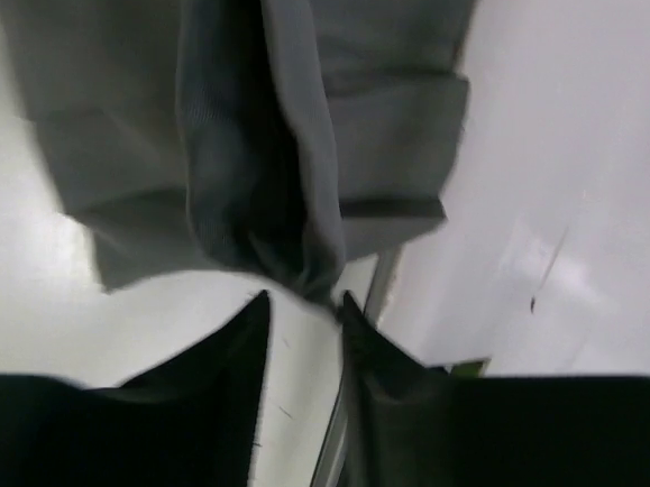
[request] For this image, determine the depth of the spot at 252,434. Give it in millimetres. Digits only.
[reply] 105
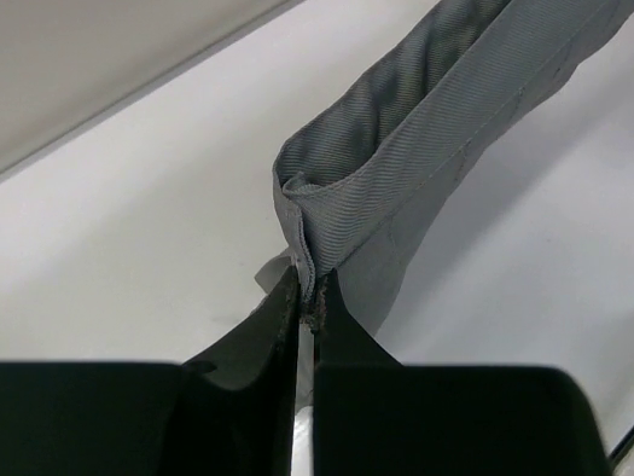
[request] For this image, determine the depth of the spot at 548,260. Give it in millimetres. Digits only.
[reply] 566
